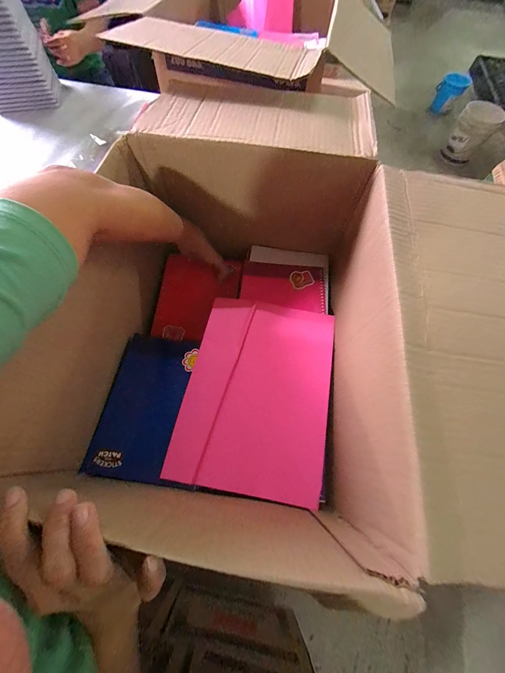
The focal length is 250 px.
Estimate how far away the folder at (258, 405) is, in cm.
36.7
